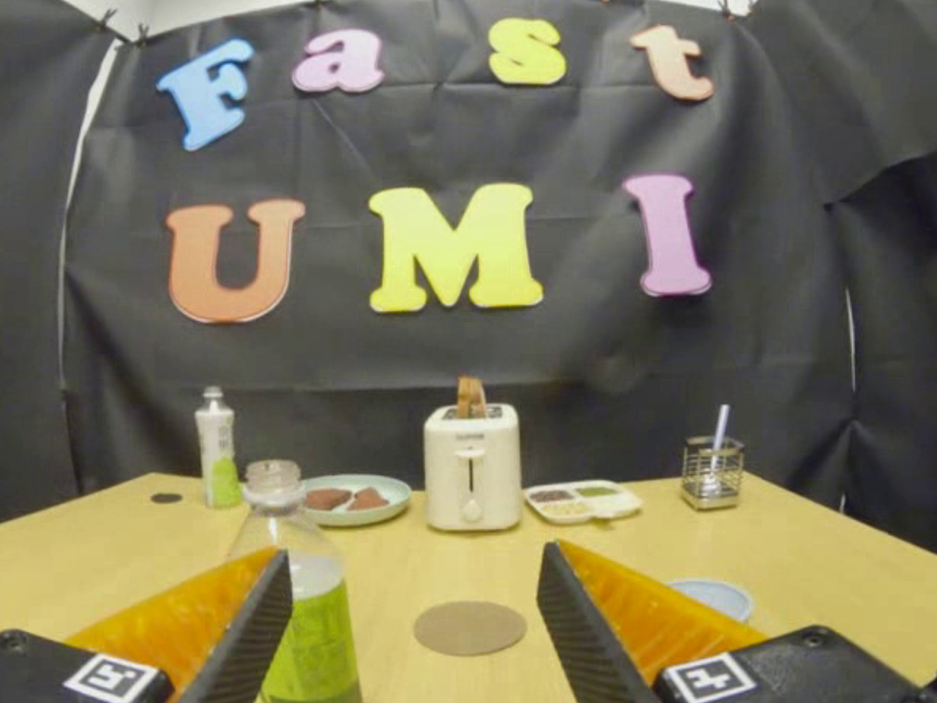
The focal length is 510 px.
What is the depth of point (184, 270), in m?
1.006
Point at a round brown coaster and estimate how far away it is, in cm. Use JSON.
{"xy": [460, 627], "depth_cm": 36.8}
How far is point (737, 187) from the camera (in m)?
0.915
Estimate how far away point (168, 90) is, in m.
1.017
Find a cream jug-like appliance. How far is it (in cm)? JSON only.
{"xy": [466, 441], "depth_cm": 63.1}
